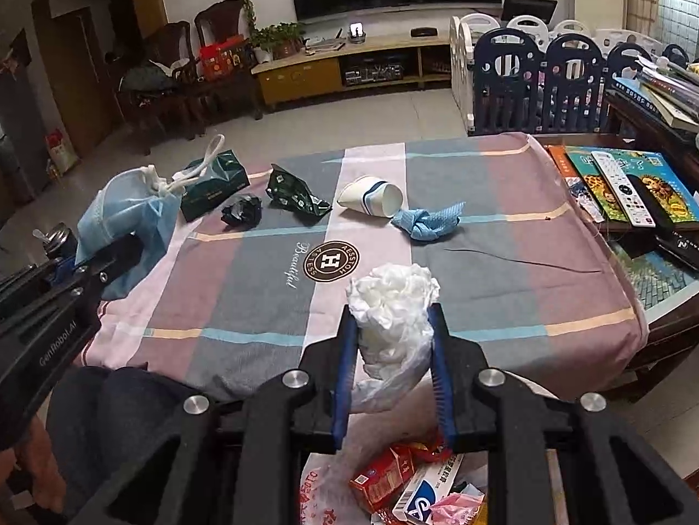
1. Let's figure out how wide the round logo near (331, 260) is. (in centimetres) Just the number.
8.2
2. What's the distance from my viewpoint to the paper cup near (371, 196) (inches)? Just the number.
20.3
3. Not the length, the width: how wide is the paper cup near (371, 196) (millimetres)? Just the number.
98
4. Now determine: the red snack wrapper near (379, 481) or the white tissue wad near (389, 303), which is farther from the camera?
red snack wrapper
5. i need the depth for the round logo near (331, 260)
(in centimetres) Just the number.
47.9
